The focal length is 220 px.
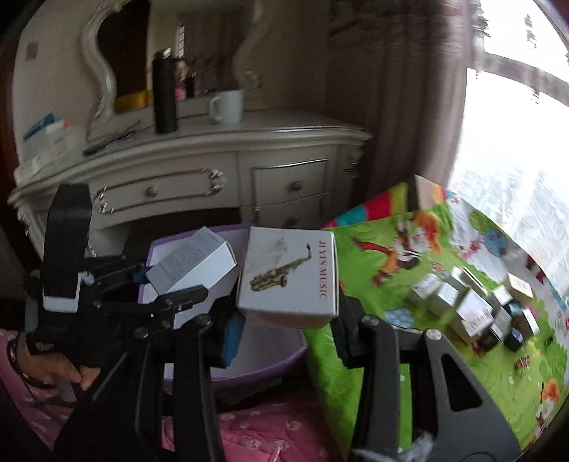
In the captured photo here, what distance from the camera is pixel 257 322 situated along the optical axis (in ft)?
0.305

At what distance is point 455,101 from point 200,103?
0.852 meters

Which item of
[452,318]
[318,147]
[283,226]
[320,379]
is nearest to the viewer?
[320,379]

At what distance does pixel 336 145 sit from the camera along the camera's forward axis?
1.829 feet

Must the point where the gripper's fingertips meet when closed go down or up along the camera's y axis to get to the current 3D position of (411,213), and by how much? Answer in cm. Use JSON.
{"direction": "up", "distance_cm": 5.7}

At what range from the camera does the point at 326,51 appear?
733 mm

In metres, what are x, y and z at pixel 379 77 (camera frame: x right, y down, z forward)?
(0.257, -0.402, 0.471)

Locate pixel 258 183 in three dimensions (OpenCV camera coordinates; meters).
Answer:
(-0.072, -0.095, 0.531)

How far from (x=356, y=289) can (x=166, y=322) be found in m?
0.294

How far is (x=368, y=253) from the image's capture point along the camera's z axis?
391mm

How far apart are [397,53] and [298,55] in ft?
1.599

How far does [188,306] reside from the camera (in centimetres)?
16.3

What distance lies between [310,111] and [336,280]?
949 mm

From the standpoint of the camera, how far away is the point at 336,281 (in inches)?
3.45

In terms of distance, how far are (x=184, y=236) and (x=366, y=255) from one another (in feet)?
1.259

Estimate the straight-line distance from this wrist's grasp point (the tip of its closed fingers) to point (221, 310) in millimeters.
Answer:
55

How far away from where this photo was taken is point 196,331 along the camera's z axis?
6.8 centimetres

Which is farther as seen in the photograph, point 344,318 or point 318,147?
point 318,147

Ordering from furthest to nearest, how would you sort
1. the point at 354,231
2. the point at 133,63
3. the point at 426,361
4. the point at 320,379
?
1. the point at 133,63
2. the point at 354,231
3. the point at 320,379
4. the point at 426,361

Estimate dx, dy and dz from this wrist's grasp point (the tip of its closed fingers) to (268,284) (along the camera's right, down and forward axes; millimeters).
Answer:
(-9, -11, -43)

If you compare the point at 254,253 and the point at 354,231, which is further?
the point at 354,231

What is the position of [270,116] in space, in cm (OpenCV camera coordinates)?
(-5.4, -34.1, 64.4)

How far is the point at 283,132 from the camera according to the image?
449 millimetres

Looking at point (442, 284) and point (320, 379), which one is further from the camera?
point (442, 284)

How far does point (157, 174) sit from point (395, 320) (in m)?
0.578

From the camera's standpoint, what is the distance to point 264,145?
0.467 meters

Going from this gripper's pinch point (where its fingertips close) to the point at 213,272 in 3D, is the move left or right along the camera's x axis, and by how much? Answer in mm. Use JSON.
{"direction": "left", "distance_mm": 71}
